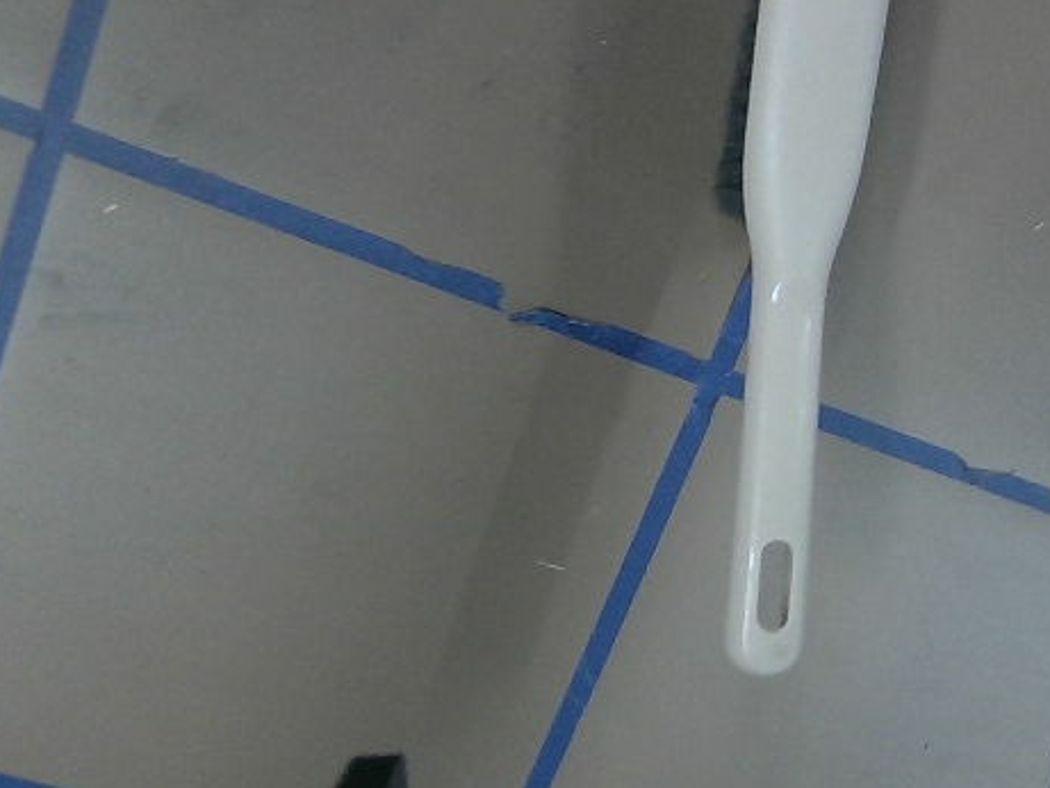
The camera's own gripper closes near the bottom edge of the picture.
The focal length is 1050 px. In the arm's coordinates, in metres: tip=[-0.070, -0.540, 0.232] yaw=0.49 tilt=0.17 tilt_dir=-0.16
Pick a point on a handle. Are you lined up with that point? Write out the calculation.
Handle: at (782, 386)
Where the gripper would land: (593, 425)
Gap right in the image ≈ 0.054 m
Gap up in the image ≈ 0.025 m
Image right, in the arm's axes = (cos(yaw), sin(yaw)) = (cos(0.49), sin(0.49)) = (0.882, 0.471)
Image up, in the arm's axes = (-sin(yaw), cos(yaw)) = (-0.471, 0.882)
Move = gap right × image right + gap up × image up = 0.054 × (0.882, 0.471) + 0.025 × (-0.471, 0.882) = (0.036, 0.047) m
Target = tip + move = (-0.070, -0.540) + (0.036, 0.047) = (-0.034, -0.493) m
Distance to move = √(0.036² + 0.047²) = 0.059 m
Lined up (within 0.02 m)? 0.059 ≥ 0.02, so no
